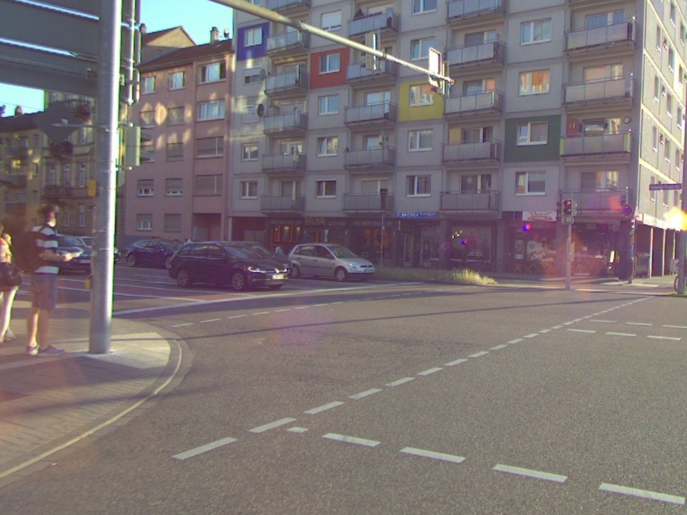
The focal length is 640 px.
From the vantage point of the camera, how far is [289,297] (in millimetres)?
17590

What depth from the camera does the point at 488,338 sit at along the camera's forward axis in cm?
1015

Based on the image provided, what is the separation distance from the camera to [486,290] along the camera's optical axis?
20068 mm

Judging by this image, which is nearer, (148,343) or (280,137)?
(148,343)

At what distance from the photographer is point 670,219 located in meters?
39.7

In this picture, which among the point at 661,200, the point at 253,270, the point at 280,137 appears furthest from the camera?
the point at 280,137

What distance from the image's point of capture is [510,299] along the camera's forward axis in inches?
671

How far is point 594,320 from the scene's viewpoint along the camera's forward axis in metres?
12.4

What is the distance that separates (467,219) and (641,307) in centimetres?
2614

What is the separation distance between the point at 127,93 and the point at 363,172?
34.0m

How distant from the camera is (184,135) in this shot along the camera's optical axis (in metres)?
53.3

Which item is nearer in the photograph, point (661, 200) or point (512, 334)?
point (512, 334)

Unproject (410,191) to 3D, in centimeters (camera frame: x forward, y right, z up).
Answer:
(4071, 435, 411)

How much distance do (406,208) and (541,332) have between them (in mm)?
29920

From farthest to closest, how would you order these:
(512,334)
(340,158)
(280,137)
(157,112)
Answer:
(157,112) > (280,137) > (340,158) > (512,334)

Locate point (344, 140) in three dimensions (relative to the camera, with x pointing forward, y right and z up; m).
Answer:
(43.38, 0.13, 7.70)

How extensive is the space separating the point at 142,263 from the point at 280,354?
1002 inches

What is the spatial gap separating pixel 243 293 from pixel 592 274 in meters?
24.3

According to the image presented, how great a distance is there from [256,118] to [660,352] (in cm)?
4272

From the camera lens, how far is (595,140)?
32.5 meters

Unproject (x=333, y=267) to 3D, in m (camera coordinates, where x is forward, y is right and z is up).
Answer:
(25.09, -0.35, -0.35)

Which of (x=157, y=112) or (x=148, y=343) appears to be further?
(x=157, y=112)

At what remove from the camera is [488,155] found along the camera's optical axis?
38148mm
